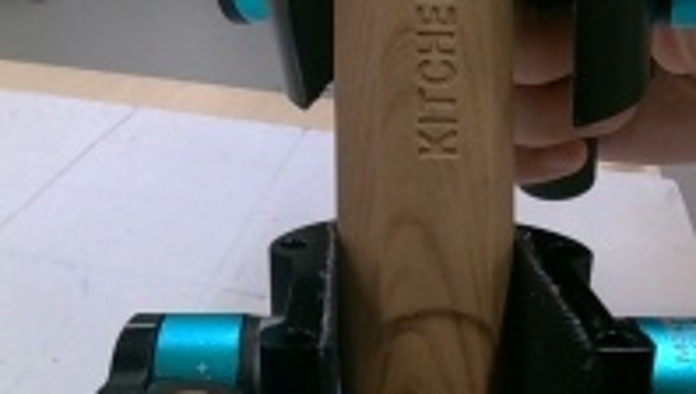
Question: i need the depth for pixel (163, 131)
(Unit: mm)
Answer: 521 millimeters

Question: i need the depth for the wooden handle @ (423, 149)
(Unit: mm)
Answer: 88 millimeters

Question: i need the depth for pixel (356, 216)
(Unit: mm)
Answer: 89 millimeters

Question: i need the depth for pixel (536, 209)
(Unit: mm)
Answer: 457 millimeters

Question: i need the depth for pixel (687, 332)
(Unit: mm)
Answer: 79 millimeters

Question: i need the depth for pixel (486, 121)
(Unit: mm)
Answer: 90 millimeters

